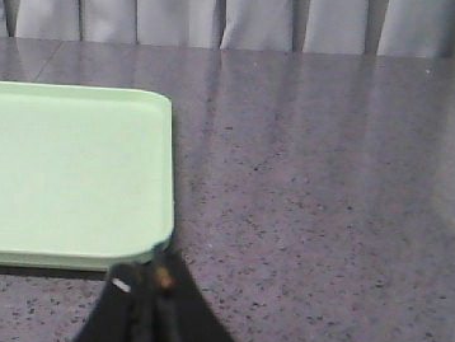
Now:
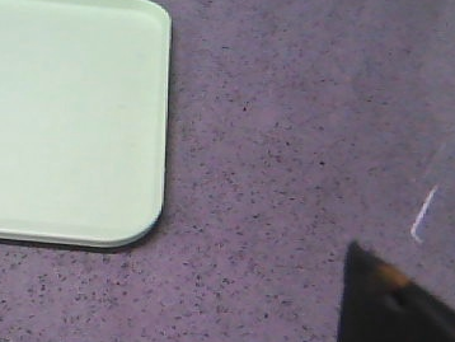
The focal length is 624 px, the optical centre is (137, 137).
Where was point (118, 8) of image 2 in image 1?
[118, 101]
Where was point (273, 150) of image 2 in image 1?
[293, 198]
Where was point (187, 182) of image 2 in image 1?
[200, 222]
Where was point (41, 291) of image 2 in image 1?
[29, 314]
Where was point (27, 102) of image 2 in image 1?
[21, 163]
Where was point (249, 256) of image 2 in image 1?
[281, 282]
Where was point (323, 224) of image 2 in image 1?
[363, 255]
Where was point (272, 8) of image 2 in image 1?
[273, 104]
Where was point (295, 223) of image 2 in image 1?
[330, 254]
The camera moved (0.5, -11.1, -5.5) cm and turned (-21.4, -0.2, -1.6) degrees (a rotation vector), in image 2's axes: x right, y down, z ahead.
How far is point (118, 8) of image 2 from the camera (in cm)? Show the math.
In image 1: (118, 101)
Lens distortion: small
Without the rotation = (118, 101) rotated by (21.4, 0.2, 1.6) degrees = (123, -151)
Disparity in y = -151 − 8 = -159 px
Pixels from centre = -151 − 137 = -288 px
Depth = (focal length × move down − pixels from centre × move ahead) ÷ disparity = (624 × (-11.1) − (-288) × (-5.5)) ÷ (-159) = (-6926.4 − 1584) ÷ (-159) = -8510.4 ÷ (-159) = 53.5 cm
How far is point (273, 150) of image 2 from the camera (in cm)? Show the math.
In image 1: (293, 198)
Lens distortion: small
Without the rotation = (293, 198) rotated by (21.4, 0.2, 1.6) degrees = (302, -35)
Disparity in y = -35 − 150 = -185 px
Pixels from centre = -35 − 137 = -172 px
Depth = (focal length × move down − pixels from centre × move ahead) ÷ disparity = (624 × (-11.1) − (-172) × (-5.5)) ÷ (-185) = (-6926.4 − 946) ÷ (-185) = -7872.4 ÷ (-185) = 42.6 cm
